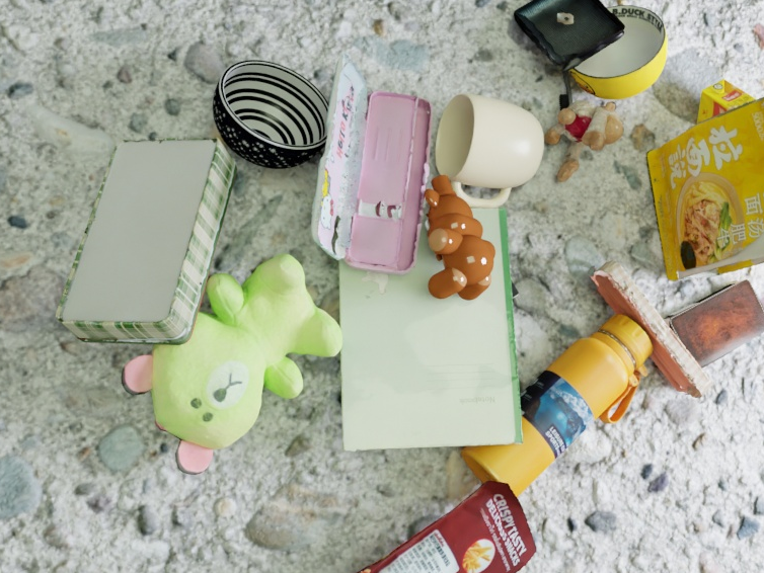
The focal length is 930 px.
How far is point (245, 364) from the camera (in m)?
0.843
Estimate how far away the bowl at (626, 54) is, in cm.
107.8
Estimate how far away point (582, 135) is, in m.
1.032
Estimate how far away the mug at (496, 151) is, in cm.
100.9
